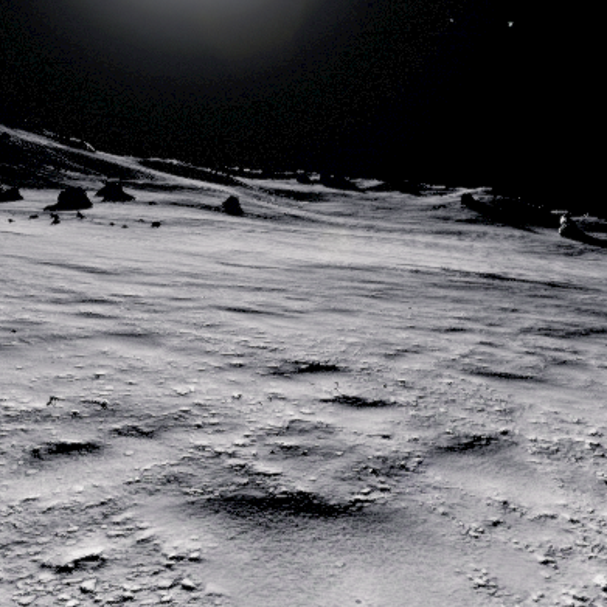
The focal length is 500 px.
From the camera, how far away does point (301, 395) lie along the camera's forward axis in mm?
4529

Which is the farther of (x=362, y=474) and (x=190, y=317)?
(x=190, y=317)

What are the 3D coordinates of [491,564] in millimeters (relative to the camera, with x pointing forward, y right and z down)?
(2231, 915, 1276)

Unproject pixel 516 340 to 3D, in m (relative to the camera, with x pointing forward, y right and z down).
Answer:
(8.20, 3.71, 0.65)

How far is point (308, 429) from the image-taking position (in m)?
3.74

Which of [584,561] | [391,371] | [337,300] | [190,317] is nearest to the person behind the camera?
[584,561]

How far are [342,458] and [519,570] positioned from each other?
1.35m

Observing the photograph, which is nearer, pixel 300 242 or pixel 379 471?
pixel 379 471

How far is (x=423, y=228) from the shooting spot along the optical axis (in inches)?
2456

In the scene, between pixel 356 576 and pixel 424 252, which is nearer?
pixel 356 576

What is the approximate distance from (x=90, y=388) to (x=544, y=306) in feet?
39.9

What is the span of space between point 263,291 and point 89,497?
26.8 ft

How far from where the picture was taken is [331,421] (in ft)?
12.9

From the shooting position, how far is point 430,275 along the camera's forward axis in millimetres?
17483

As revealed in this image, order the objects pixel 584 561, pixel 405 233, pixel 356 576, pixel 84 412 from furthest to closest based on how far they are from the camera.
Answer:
pixel 405 233
pixel 84 412
pixel 584 561
pixel 356 576

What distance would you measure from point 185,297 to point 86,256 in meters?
5.24

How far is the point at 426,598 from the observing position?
1.98m

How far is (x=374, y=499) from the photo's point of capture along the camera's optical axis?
2.78 meters

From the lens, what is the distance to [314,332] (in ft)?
23.7

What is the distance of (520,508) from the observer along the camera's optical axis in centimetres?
278

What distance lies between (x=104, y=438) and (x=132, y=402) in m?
0.68

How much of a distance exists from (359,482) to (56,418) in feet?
6.92

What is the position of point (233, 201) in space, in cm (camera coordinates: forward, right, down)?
(5127, -652, -986)
